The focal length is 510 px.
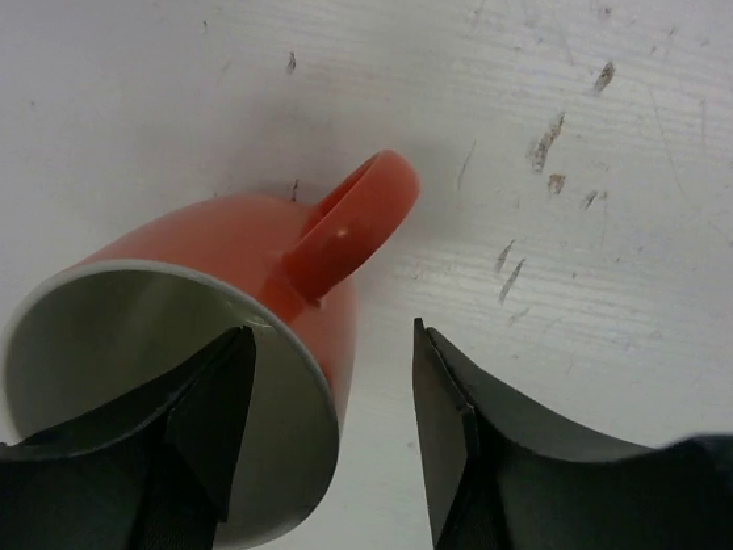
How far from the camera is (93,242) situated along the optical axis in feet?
0.708

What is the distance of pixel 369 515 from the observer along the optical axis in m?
0.258

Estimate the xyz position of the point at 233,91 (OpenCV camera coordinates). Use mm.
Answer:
(-49, -67, 186)

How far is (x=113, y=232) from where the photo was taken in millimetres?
213

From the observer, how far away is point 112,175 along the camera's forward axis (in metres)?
0.204

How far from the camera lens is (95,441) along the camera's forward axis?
70 mm

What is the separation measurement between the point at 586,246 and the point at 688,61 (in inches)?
2.70

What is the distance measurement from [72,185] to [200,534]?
16.6 centimetres

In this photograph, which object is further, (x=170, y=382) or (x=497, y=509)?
(x=170, y=382)

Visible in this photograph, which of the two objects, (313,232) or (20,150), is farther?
(20,150)

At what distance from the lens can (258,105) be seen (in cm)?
18.8

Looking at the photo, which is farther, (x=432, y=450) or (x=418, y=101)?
(x=418, y=101)

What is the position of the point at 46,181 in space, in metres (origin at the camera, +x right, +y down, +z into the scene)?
(-0.132, -0.039, 0.208)

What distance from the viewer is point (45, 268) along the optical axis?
0.733 ft

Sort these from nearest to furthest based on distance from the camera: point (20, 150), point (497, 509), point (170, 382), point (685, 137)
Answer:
1. point (497, 509)
2. point (170, 382)
3. point (685, 137)
4. point (20, 150)

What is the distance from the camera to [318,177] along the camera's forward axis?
7.70 inches

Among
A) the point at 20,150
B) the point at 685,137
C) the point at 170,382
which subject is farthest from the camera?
the point at 20,150

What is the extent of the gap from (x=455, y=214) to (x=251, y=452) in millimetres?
111

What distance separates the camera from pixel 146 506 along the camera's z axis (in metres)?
0.074

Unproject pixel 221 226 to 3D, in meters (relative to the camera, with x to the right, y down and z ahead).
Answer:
(-0.036, -0.012, 0.127)

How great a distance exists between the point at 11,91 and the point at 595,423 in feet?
0.907

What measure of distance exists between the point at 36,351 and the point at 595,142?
0.606 ft

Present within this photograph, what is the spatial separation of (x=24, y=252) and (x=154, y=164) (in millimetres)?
78
